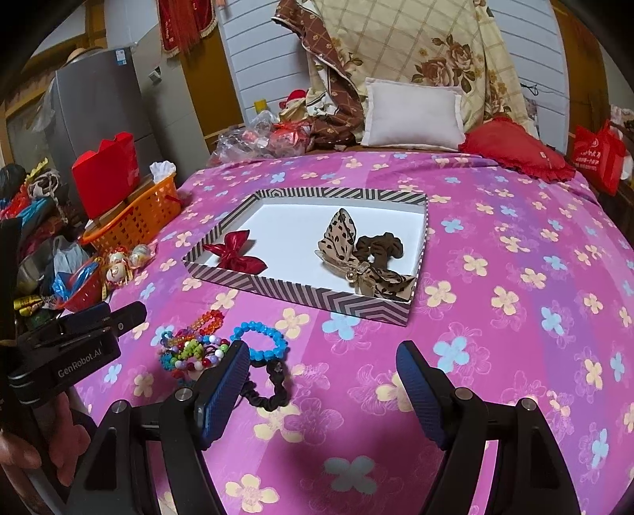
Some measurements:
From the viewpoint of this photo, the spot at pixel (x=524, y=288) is 22.4 centimeters away.
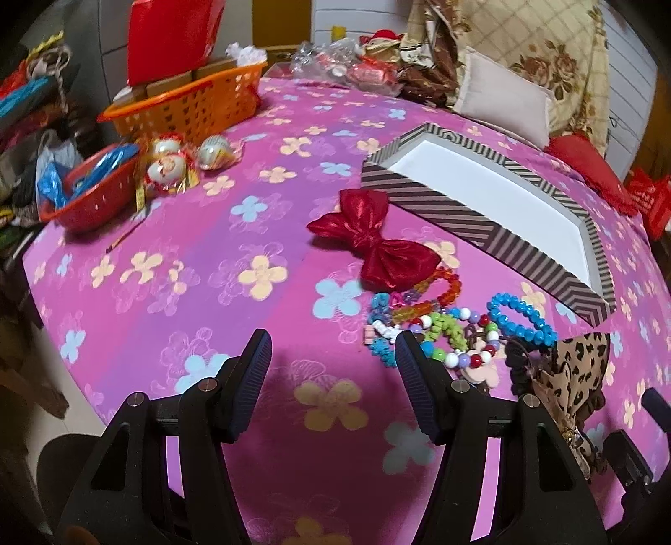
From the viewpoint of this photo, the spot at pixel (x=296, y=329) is 17.2 centimeters away.
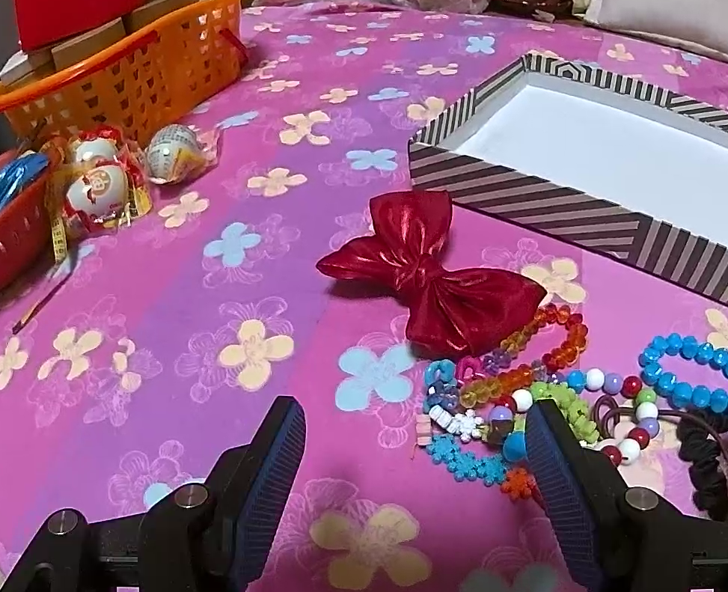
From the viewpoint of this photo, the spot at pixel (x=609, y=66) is 46.6 centimeters away.
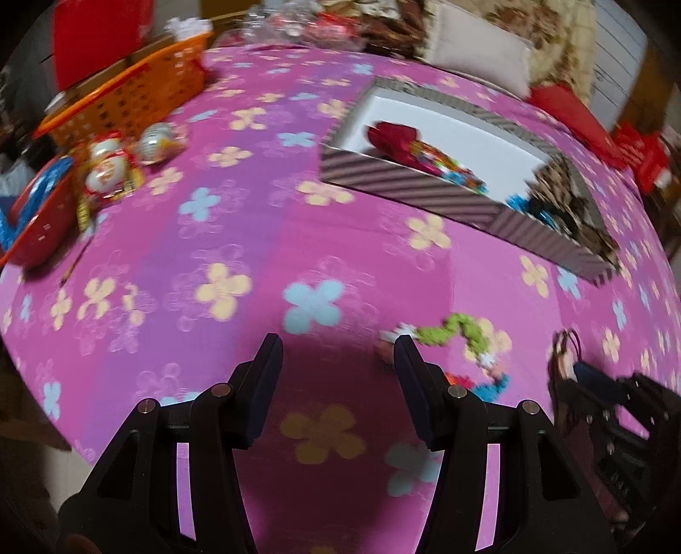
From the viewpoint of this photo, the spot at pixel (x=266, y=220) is 19.3 centimeters away.
